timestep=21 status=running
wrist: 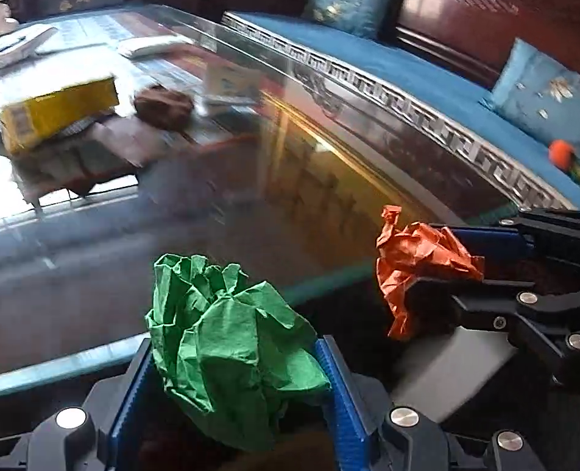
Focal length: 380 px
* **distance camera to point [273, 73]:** 21.8 in
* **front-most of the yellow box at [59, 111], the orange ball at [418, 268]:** The orange ball
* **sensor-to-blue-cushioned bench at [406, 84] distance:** 39.4 in
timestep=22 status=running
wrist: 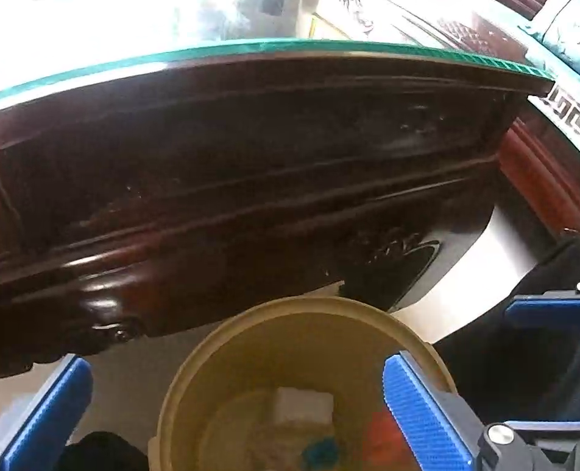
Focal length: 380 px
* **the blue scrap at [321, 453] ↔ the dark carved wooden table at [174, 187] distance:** 16.7 in
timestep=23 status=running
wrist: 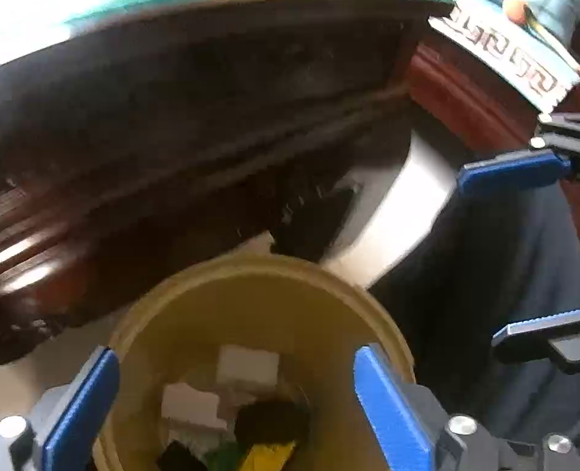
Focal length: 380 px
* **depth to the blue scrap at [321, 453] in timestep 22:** 18.1 in
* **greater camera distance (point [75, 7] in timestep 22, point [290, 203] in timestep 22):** Point [290, 203] in timestep 22
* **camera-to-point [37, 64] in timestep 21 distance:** 20.0 in
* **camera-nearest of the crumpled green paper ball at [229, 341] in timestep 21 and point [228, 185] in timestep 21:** The crumpled green paper ball at [229, 341] in timestep 21
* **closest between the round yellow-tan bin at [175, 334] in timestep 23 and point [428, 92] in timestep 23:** The round yellow-tan bin at [175, 334] in timestep 23
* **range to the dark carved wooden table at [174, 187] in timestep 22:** 8.9 in
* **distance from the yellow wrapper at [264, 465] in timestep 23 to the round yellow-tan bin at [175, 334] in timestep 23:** 8.3 in
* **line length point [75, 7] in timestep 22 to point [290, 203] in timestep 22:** 8.2 in
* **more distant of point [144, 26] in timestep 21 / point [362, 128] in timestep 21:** Point [144, 26] in timestep 21
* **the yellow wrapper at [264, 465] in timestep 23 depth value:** 16.2 in
